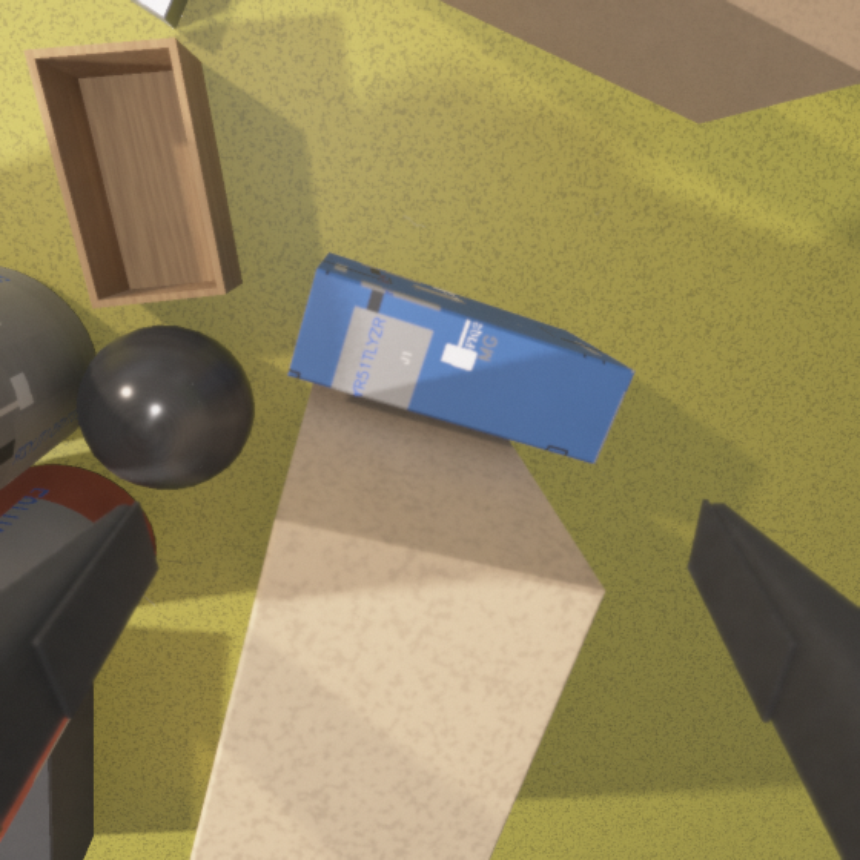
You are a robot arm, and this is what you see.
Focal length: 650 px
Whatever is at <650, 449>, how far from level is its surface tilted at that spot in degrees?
approx. 0°

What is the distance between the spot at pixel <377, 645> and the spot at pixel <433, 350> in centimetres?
approx. 8.1 cm

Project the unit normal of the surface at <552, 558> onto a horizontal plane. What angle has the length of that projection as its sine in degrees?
approx. 90°

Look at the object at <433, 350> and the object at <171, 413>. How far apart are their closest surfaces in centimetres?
approx. 2.0 cm

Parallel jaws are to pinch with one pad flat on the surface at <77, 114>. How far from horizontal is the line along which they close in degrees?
approx. 0°

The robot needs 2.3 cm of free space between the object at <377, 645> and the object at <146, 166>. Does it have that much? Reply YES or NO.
YES

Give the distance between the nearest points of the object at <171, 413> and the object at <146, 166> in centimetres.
approx. 0.8 cm

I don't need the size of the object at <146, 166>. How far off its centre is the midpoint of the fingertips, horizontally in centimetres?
approx. 9.7 cm

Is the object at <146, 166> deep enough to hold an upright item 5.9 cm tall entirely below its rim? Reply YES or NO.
NO

